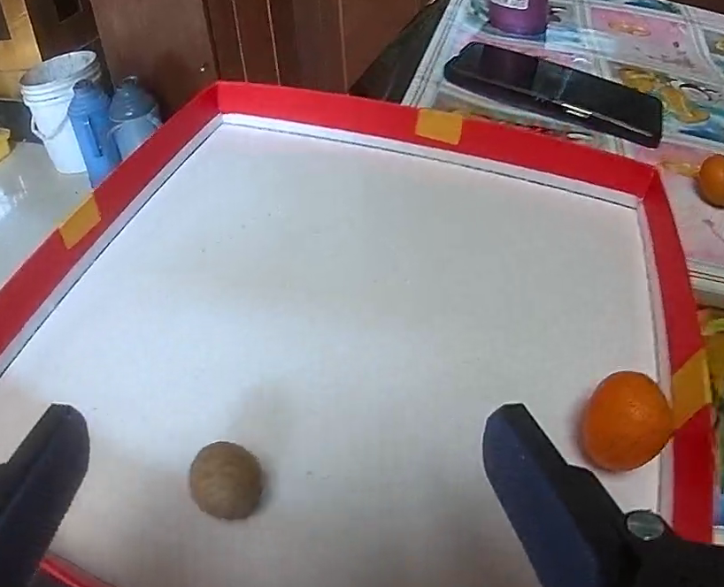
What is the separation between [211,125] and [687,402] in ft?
0.93

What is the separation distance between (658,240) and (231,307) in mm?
203

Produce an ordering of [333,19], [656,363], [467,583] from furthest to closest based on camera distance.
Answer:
1. [333,19]
2. [656,363]
3. [467,583]

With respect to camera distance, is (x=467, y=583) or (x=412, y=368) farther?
(x=412, y=368)

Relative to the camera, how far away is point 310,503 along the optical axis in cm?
16.1

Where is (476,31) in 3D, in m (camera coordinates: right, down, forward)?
(0.116, -0.247, 0.470)

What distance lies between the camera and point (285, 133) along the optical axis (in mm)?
306

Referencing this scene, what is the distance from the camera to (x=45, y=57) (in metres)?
1.62

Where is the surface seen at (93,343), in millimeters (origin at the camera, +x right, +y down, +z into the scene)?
(-106, 21, 197)

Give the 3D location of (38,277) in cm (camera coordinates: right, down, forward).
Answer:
(-13.2, -0.5, 19.5)

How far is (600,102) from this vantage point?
13.93 inches

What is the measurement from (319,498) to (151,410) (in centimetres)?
6.7

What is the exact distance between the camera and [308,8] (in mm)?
1357

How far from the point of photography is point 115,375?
187mm

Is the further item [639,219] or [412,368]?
[639,219]

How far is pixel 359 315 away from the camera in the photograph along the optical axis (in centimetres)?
21.4

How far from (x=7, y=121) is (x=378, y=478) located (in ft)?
7.76

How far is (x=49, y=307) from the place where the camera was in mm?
203

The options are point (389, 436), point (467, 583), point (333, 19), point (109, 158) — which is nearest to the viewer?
point (467, 583)

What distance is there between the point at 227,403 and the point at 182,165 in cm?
15.5

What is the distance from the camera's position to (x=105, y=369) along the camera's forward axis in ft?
0.62

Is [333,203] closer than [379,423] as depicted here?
No

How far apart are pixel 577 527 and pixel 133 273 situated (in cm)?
20.5
